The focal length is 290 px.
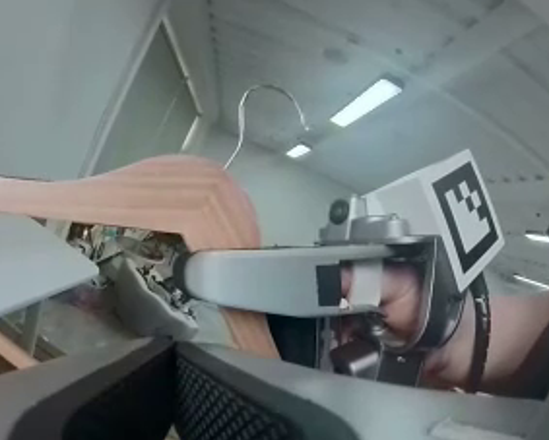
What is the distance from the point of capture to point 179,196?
0.15m

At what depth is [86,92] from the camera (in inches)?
54.73

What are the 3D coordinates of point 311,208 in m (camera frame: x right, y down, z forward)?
(0.605, -0.188, 4.975)

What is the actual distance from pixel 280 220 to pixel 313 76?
241.4 centimetres

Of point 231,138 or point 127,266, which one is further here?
point 231,138

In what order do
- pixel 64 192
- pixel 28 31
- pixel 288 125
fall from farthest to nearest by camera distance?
pixel 288 125 > pixel 28 31 > pixel 64 192

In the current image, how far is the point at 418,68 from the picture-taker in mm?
2311

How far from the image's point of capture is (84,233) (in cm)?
249.3

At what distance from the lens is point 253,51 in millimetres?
2938

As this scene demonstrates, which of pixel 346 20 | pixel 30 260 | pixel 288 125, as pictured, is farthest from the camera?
pixel 288 125

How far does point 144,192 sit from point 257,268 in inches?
2.77

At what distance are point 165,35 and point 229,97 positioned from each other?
204.6 centimetres

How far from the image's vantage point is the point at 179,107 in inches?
149.97

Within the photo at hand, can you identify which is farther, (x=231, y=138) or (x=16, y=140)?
(x=231, y=138)

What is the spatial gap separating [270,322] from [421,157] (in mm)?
4254

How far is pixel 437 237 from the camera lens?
0.514ft

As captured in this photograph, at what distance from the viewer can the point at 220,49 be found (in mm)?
3090

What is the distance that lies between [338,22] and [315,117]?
1892 mm

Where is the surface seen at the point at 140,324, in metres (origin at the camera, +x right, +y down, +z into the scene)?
(-1.050, 0.897, 2.170)

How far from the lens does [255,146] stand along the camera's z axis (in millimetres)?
4935

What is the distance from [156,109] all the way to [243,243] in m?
3.45

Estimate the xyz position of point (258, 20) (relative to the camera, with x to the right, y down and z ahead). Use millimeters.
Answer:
(-34, -1805, 2377)

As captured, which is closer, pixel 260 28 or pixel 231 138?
pixel 260 28
